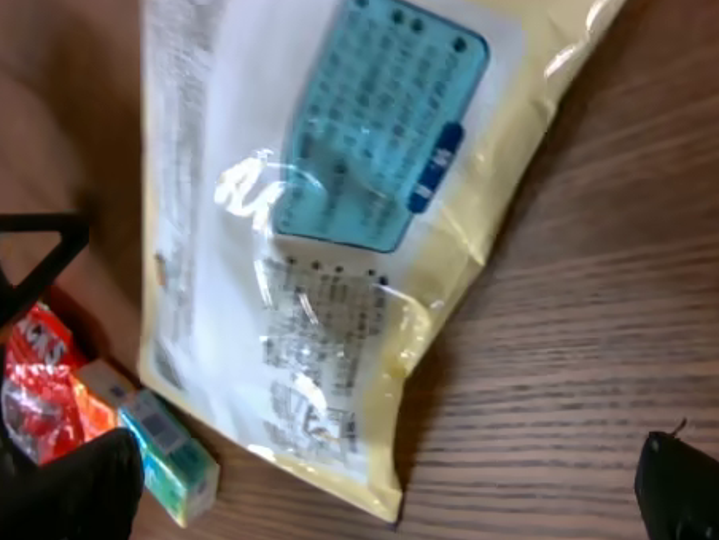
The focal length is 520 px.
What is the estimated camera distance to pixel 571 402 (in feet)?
0.444

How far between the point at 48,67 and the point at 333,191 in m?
0.221

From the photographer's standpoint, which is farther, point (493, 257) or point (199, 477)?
point (199, 477)

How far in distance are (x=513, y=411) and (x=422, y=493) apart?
0.218 ft

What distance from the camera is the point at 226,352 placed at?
177mm

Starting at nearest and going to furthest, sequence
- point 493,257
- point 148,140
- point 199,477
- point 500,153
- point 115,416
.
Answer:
1. point 500,153
2. point 493,257
3. point 148,140
4. point 199,477
5. point 115,416

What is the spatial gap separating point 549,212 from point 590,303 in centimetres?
2.4

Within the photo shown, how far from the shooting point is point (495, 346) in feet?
0.476

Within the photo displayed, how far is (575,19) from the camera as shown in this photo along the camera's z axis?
3.75 inches

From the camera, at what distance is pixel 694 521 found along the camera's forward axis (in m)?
0.076

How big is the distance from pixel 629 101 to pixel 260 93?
82 mm

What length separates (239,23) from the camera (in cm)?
12.3

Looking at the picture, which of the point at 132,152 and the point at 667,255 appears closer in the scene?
the point at 667,255

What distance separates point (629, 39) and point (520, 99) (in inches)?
0.88

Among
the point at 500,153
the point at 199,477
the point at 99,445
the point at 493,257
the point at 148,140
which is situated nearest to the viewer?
the point at 99,445

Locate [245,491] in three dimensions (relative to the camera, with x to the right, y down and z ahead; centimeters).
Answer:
(-6.7, 13.2, 31.2)

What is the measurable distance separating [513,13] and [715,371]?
8.7cm

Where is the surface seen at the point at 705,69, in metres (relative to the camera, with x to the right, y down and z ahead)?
(0.063, -0.036, 0.089)

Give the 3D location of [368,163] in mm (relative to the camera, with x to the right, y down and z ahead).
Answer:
(2, -25, 119)

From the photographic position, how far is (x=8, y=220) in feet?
0.887

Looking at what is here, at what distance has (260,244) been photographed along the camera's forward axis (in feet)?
0.470

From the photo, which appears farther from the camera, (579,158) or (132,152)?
(132,152)

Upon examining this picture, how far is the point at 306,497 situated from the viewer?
26.3 centimetres
